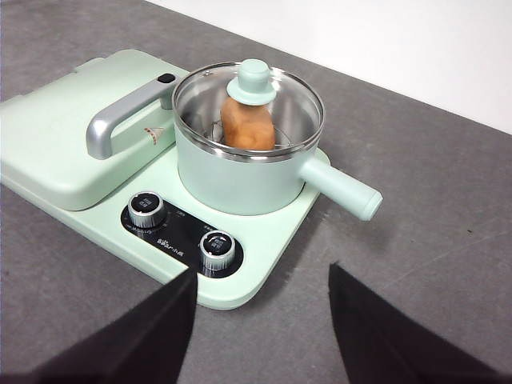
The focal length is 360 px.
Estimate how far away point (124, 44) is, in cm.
71.0
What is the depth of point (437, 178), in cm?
55.3
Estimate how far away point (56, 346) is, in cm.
32.7
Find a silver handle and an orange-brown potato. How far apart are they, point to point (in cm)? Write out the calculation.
Silver handle: at (107, 119), depth ~ 35.7 cm
Orange-brown potato: at (248, 126), depth ~ 36.6 cm
Gap in the image plane ~ 13.8 cm
Depth gap = 36.6 - 35.7 = 0.9 cm
Distance = sqrt(gap in the image plane**2 + depth gap**2) = sqrt(13.8**2 + 0.9**2) = 13.8 cm
